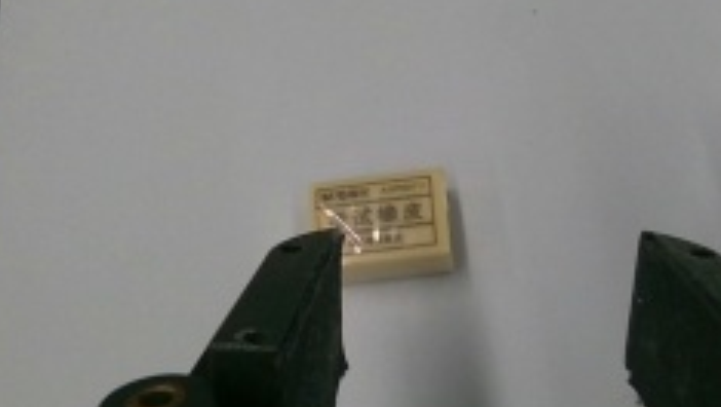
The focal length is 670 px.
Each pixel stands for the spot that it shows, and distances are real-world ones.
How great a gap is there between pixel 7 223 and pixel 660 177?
17.2 cm

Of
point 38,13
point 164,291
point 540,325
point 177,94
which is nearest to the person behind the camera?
point 540,325

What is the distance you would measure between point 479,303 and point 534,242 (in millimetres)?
20

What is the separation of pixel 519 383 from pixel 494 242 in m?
0.034

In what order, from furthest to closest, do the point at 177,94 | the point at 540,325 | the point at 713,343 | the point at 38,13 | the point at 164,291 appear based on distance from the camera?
the point at 38,13
the point at 177,94
the point at 164,291
the point at 540,325
the point at 713,343

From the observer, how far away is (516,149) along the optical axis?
0.558 feet

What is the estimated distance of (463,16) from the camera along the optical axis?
7.51 inches

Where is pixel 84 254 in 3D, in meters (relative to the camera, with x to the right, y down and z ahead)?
(-0.071, 0.013, 0.181)

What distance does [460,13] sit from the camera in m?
0.191

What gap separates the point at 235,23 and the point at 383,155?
0.066 meters

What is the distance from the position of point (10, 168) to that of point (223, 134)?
0.062 m

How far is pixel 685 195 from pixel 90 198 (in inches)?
6.08

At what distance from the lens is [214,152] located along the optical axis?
7.36 inches

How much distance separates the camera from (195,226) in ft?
0.584

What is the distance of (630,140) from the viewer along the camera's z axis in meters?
0.165

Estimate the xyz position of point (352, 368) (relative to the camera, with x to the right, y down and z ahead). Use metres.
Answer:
(-0.001, 0.038, 0.154)

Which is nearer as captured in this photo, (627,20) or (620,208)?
(620,208)

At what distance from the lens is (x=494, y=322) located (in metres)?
0.152

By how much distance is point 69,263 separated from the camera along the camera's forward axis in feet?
0.592

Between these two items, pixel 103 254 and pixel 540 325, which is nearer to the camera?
pixel 540 325

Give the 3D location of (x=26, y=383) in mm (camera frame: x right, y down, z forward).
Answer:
(-81, 44, 169)

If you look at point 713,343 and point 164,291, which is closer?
point 713,343

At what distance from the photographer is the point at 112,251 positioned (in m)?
0.180
